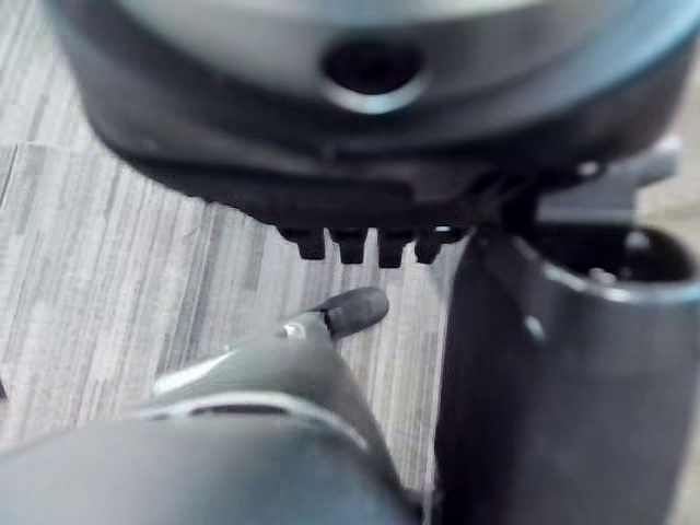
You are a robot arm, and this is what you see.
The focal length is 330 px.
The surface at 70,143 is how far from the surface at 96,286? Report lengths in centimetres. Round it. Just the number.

26

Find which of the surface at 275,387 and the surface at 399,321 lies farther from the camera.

surface at 399,321

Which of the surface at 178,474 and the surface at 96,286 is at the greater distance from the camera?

surface at 96,286

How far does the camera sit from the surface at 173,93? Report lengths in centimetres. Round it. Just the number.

4

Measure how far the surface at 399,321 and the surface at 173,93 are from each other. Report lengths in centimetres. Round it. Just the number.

57

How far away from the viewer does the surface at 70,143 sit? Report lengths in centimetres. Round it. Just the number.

58

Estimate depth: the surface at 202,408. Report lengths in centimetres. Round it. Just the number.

10

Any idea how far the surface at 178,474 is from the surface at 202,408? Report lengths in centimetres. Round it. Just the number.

4

